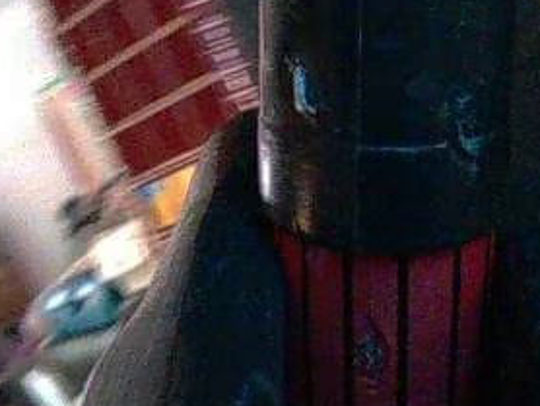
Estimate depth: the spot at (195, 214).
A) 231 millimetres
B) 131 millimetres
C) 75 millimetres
C)
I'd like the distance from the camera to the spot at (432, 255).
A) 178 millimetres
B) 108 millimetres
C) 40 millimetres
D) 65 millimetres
D)
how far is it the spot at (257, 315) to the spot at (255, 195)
13 millimetres
